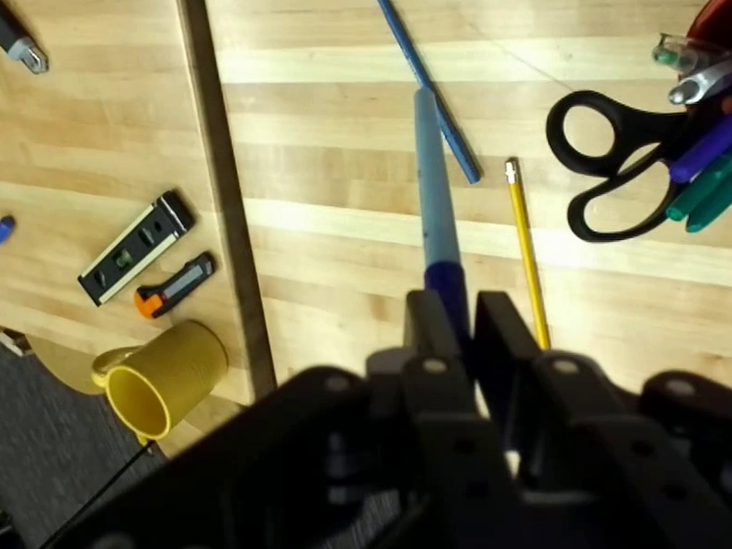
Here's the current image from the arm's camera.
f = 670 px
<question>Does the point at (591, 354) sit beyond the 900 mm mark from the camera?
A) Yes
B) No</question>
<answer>B)</answer>
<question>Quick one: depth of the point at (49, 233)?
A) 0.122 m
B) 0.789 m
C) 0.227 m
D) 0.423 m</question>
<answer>B)</answer>
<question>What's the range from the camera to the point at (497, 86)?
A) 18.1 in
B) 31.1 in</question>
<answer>A)</answer>
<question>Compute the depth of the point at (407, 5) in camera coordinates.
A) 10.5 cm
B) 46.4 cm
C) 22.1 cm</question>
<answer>B)</answer>
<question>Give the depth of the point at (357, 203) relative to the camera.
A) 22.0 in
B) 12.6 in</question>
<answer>A)</answer>
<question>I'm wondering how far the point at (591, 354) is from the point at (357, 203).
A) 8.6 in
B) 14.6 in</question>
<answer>A)</answer>
